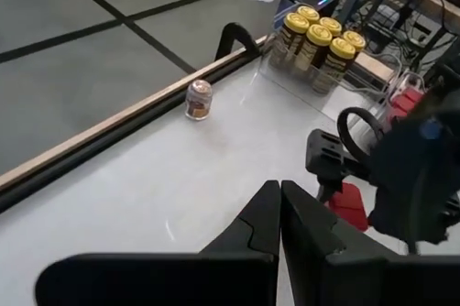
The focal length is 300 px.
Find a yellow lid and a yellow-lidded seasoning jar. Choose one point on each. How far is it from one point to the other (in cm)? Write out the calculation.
Yellow lid: pixel (296, 22), depth ≈ 56.8 cm
Yellow-lidded seasoning jar: pixel (341, 49), depth ≈ 55.4 cm
Gap in the image plane ≈ 10.0 cm
Depth gap = 56.8 - 55.4 = 1.4 cm
Distance = sqrt(gap in the image plane^2 + depth gap^2) = sqrt(10.0^2 + 1.4^2) = 10.1 cm
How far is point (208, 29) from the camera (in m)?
2.249
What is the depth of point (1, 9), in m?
1.746
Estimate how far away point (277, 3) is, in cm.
286.6
